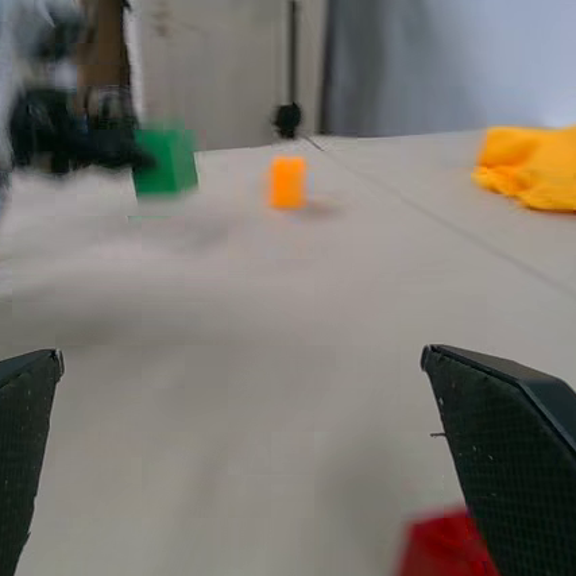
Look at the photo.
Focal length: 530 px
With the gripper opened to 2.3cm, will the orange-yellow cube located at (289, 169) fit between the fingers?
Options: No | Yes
No
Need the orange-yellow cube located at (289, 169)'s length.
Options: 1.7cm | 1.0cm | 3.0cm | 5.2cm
5.2cm
